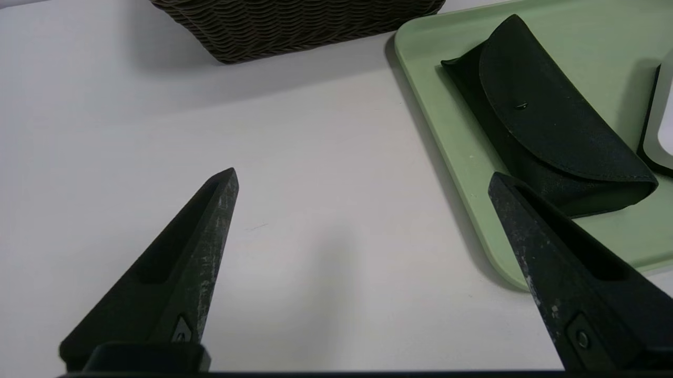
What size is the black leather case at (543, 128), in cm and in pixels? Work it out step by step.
Real span ≈ 16.2 cm
Edge pixels: (475, 48), (613, 210)
Apparent span = sqrt((613 - 475)^2 + (210 - 48)^2) = 213 px
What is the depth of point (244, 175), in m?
0.27
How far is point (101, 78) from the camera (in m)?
0.33
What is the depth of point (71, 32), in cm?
36.2
